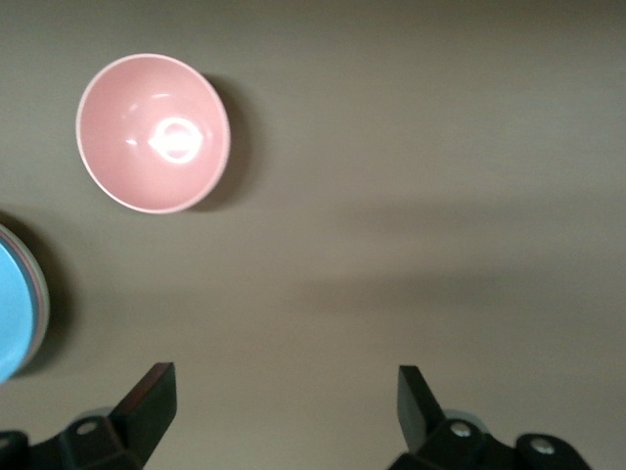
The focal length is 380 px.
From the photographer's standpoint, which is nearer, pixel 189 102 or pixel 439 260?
pixel 189 102

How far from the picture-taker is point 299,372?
41.9 cm

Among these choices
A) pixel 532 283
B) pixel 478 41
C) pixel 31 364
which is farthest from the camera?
pixel 31 364

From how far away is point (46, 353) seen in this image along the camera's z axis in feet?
1.408

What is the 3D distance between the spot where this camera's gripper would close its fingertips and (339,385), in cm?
27.9

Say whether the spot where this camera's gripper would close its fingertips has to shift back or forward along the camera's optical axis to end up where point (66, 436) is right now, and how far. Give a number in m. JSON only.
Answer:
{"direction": "back", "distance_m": 0.062}

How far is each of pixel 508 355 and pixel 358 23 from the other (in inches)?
14.71

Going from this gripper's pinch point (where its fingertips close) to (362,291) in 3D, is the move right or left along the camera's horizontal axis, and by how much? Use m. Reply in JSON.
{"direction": "right", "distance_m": 0.060}

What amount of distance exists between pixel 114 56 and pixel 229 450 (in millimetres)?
446

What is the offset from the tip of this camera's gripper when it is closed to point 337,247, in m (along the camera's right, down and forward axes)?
(0.034, -0.049, 0.229)

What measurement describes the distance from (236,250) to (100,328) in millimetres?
182

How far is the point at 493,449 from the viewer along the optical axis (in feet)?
0.336

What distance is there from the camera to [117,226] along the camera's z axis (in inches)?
15.75

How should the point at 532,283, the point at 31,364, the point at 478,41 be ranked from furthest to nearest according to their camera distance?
the point at 31,364
the point at 532,283
the point at 478,41

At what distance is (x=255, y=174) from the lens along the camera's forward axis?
1.260 feet

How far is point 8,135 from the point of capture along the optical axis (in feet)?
1.272

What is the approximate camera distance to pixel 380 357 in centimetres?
41.0

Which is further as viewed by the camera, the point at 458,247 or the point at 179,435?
the point at 179,435

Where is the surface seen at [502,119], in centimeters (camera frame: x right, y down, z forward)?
(18.1, -11.3, 36.5)

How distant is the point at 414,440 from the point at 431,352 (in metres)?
0.304

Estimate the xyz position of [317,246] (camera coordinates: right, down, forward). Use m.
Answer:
(0.002, 0.010, 0.393)

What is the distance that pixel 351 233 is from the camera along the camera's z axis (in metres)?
0.389

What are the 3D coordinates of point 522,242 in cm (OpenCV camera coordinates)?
(21.2, 0.6, 38.4)

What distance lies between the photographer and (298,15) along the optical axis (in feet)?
1.170

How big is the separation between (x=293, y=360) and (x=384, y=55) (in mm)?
328

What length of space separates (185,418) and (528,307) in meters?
0.401

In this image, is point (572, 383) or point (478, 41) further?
point (572, 383)
